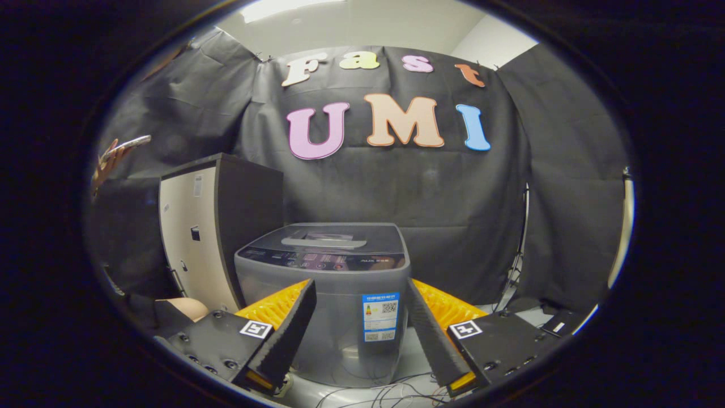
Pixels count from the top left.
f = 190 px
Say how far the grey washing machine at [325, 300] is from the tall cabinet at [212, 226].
about 26.0 cm
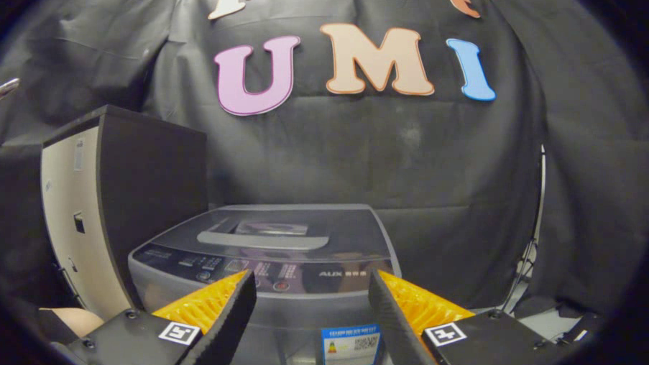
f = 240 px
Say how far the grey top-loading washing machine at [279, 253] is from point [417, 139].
about 54.1 cm
